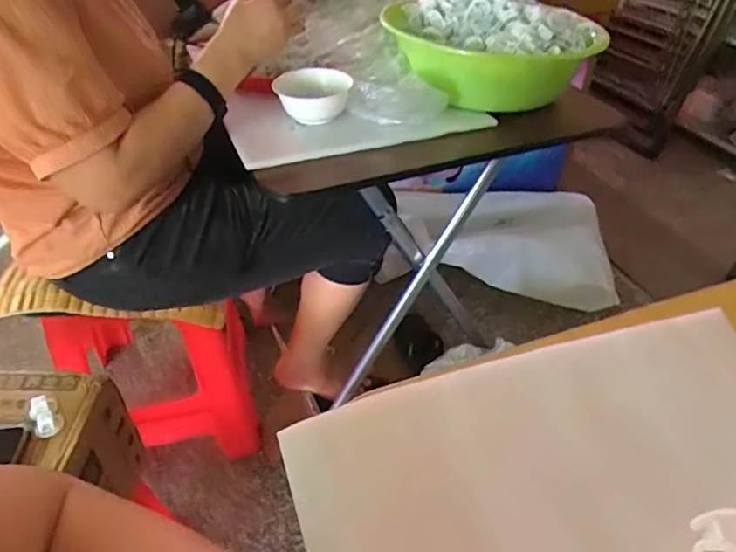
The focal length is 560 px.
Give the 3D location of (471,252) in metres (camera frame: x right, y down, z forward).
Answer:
(0.268, -0.060, 1.451)

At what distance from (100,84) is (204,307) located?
1.350ft

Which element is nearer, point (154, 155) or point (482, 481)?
point (482, 481)

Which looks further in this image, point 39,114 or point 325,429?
point 39,114

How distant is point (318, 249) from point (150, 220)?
25.8cm

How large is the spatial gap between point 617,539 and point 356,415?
199mm

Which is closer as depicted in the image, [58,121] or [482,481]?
[482,481]

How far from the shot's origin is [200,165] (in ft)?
2.590

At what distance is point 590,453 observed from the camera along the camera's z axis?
386 mm

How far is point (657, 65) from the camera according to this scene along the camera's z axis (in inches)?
81.48

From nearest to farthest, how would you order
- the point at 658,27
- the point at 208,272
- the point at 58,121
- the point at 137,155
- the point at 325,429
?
1. the point at 325,429
2. the point at 58,121
3. the point at 137,155
4. the point at 208,272
5. the point at 658,27

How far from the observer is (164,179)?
75.1 cm

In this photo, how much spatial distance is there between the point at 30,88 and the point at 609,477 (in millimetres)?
662

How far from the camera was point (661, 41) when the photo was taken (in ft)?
6.634

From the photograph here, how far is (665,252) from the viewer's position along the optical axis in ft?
7.130

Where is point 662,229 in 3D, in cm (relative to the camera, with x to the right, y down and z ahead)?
(115.1, -18.3, 218.6)

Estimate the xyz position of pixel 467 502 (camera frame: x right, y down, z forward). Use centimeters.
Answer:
(6.8, 15.6, 38.4)

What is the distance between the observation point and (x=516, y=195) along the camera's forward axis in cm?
165.6

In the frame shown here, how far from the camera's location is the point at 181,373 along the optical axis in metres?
1.471

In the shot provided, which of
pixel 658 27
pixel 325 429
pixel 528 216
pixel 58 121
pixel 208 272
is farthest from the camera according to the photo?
pixel 658 27

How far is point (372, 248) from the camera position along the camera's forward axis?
37.72 inches

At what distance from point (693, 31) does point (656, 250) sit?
0.793m

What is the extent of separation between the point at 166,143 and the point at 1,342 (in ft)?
3.953
